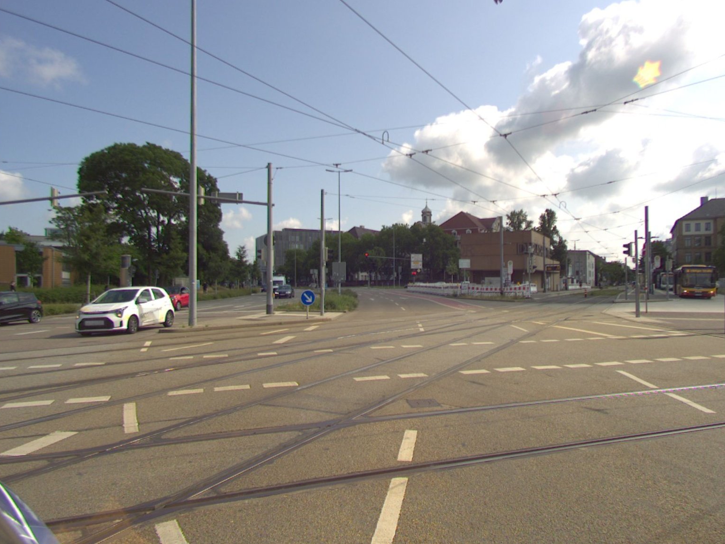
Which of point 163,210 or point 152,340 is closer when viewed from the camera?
point 152,340

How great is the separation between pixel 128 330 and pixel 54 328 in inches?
289

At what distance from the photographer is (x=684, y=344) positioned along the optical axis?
37.1 feet

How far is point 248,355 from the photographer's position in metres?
9.88

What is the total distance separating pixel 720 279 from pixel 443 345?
38477 millimetres

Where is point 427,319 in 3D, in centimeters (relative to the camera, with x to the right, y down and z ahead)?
(293, 207, 2094)

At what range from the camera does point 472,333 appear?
47.6 ft

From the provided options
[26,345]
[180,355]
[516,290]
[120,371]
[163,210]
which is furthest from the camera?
[163,210]

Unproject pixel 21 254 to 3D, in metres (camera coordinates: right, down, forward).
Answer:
(-27.20, -1.33, 39.29)

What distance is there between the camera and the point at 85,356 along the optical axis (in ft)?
32.6

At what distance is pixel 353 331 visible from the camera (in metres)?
15.3

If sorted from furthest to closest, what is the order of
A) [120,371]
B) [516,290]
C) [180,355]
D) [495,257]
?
1. [495,257]
2. [516,290]
3. [180,355]
4. [120,371]

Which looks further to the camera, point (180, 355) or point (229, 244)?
point (229, 244)

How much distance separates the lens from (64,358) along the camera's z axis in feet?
32.1

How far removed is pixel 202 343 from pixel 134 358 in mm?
2647

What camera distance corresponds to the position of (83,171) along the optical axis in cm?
6298

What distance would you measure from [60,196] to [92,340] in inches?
468

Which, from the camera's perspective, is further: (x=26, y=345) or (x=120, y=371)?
(x=26, y=345)

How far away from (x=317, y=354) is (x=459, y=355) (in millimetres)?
3005

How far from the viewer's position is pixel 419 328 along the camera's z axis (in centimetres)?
1608

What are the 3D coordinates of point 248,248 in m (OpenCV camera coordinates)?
(-15.45, -3.15, 65.35)

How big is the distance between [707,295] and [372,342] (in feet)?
125

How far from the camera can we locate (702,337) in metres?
12.7
